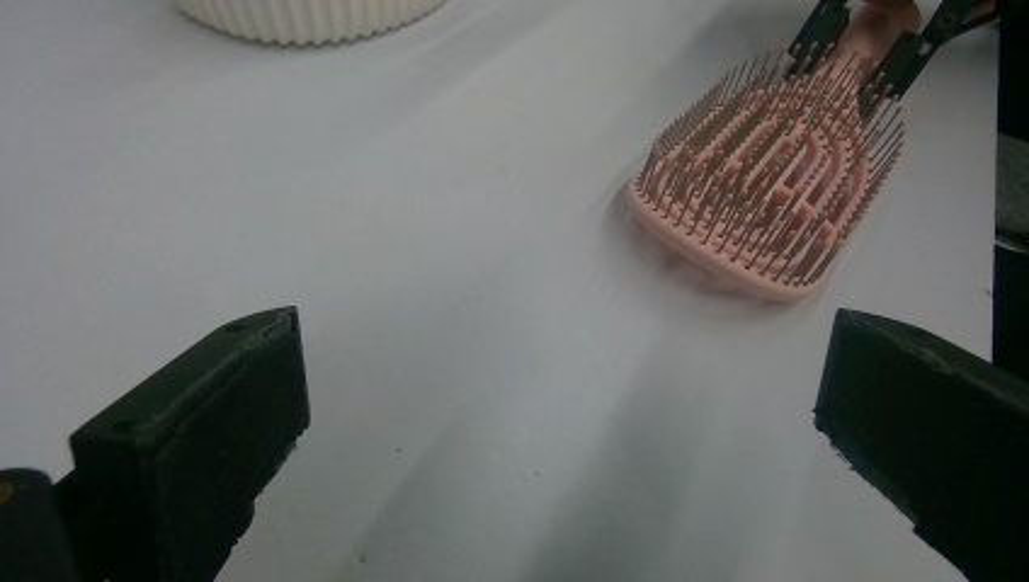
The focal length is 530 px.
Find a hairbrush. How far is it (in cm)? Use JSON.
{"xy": [758, 180], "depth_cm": 18.9}
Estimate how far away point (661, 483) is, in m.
0.137
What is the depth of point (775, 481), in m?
0.141
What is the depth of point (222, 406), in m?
0.067
